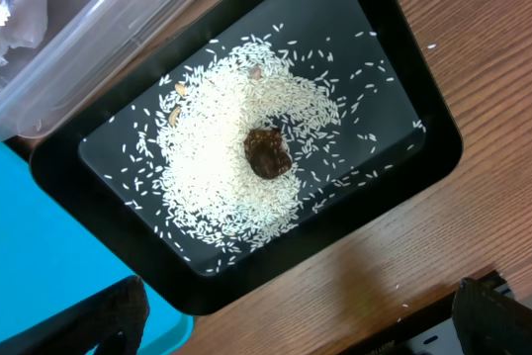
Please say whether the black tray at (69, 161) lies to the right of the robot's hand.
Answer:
nope
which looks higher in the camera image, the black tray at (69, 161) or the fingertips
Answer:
the black tray at (69, 161)
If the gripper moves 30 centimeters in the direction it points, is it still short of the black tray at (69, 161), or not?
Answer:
nope
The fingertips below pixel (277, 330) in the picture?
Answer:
nope
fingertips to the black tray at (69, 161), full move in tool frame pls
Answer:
18.2 centimeters left / 2.2 centimeters down / 16.0 centimeters forward
